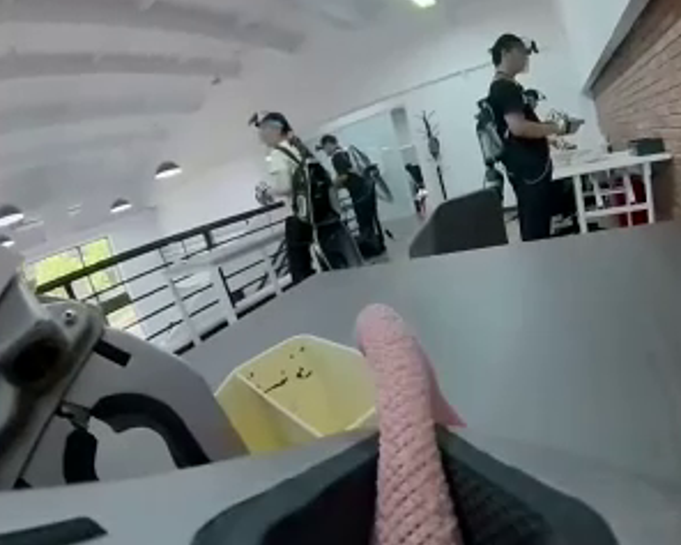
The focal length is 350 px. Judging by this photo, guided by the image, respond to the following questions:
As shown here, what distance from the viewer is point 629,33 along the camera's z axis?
1248 millimetres

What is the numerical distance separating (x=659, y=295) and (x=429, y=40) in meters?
5.34

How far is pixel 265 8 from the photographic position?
149.78 inches

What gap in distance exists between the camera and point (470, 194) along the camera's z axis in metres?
1.22

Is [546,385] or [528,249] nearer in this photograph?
[546,385]

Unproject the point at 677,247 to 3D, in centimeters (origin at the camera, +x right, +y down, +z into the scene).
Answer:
(47.0, -3.0, 34.2)

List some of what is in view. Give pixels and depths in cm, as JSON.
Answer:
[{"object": "box", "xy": [297, 387], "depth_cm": 23.3}, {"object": "cloth", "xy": [406, 523], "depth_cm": 7.2}]

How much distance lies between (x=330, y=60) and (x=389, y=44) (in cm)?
101.3

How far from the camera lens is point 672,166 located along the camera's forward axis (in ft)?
3.87

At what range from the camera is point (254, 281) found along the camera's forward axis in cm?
423.4

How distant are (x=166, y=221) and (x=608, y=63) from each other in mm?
6963

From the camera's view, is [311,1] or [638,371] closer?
[638,371]

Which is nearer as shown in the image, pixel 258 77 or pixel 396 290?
pixel 396 290

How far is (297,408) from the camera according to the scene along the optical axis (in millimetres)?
230

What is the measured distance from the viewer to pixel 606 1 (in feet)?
3.65

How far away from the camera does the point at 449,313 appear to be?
44.1 centimetres

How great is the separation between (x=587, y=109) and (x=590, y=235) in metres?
4.46

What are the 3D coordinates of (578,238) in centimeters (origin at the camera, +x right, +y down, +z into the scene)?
(43.2, -6.0, 53.2)
